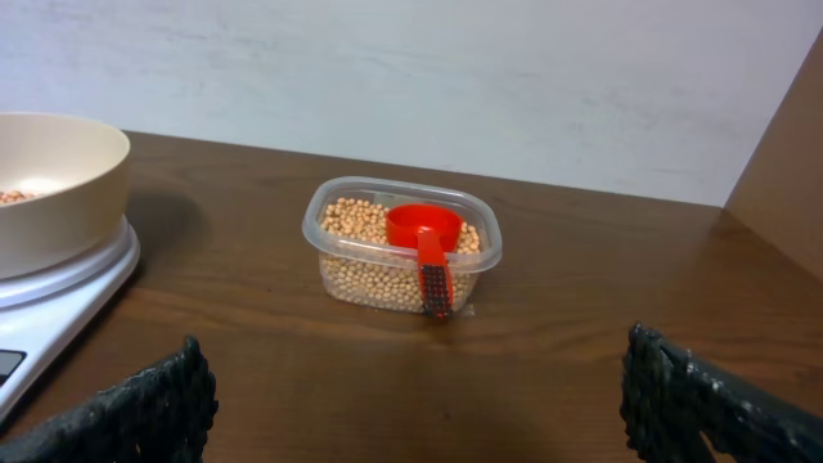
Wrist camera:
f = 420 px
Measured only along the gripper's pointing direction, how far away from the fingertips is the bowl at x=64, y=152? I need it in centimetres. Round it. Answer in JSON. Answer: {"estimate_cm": 27}
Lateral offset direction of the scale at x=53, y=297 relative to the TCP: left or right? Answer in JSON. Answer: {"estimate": "left"}
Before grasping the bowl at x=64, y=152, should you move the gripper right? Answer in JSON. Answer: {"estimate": false}
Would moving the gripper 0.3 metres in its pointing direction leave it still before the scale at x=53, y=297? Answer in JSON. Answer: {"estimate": false}
